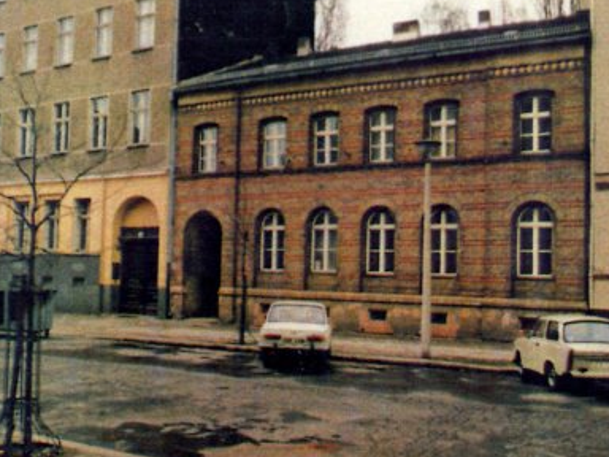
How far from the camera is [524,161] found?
23.0m

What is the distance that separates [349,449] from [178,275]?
67.9ft

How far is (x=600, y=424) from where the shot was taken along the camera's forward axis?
11.4m

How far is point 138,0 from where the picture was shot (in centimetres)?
3161

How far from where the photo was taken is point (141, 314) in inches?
1186

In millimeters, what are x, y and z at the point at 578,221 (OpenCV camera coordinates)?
(8357, -210, 22297)

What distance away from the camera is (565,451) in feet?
31.3

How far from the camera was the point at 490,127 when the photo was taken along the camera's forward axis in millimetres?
23698

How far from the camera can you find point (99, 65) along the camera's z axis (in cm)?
3246

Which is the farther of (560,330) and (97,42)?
(97,42)

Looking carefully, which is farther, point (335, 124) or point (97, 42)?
point (97, 42)

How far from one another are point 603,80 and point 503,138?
10.9 feet

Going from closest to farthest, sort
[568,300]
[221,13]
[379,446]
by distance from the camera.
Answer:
1. [379,446]
2. [568,300]
3. [221,13]

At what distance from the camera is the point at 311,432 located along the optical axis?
10190 millimetres

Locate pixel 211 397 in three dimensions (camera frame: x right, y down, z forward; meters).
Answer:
(-1.71, 3.10, 12.80)

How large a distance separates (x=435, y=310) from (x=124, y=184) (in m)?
14.9

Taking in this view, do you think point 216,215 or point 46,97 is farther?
point 46,97

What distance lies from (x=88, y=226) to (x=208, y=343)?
1284 centimetres

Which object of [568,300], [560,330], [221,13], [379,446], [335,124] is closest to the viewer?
[379,446]

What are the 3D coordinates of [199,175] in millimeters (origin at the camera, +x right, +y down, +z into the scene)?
(-4388, -2198, 29045)

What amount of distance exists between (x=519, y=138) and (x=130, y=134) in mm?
16643

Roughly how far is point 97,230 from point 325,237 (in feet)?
37.3

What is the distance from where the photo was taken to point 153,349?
20.7 m
